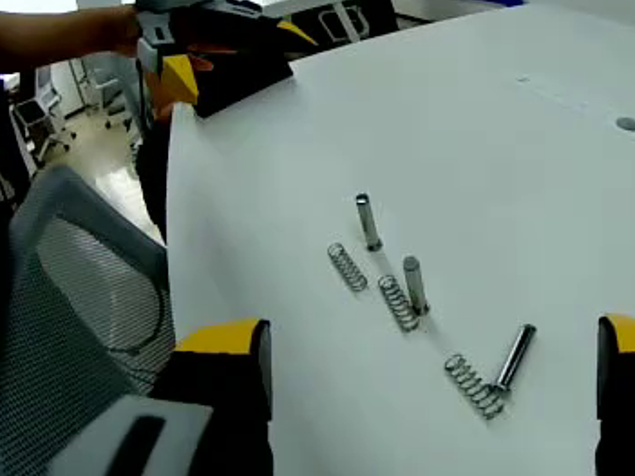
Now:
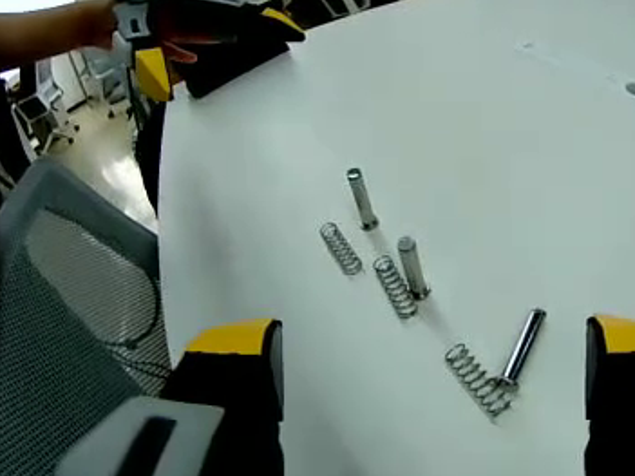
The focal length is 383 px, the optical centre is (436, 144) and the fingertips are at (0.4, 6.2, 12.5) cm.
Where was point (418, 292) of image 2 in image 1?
[419, 308]
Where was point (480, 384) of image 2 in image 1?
[476, 390]
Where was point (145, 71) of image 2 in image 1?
[173, 76]
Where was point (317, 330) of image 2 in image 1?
[322, 342]
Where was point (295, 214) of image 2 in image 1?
[303, 235]
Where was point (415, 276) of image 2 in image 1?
[417, 293]
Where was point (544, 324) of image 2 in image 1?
[534, 338]
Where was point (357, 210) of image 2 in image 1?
[363, 233]
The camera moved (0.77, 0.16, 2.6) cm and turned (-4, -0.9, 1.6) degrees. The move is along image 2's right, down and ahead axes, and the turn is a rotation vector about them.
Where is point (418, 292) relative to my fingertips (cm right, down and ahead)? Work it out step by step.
Match in image 1: (419, 308)
Lens distortion: too large to triangulate
Depth by eye ≈ 25.4 cm
Right of the camera ≈ -1.2 cm
Down from the camera ≈ 10.4 cm
Offset = (right, down, depth) - fingertips = (-1.2, 10.4, 25.4) - (0.4, 6.2, 12.5) = (-1.6, 4.2, 12.9) cm
If I closed now, would that point be between the fingertips? no
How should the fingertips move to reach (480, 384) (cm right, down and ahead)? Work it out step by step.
Match in image 1: (476, 390)
Lens distortion: too large to triangulate
Depth by eye ≈ 19.9 cm
Right of the camera ≈ 2.7 cm
Down from the camera ≈ 14.6 cm
Offset = (right, down, depth) - fingertips = (2.7, 14.6, 19.9) - (0.4, 6.2, 12.5) = (2.3, 8.4, 7.4) cm
If I closed now, would that point be between the fingertips? no
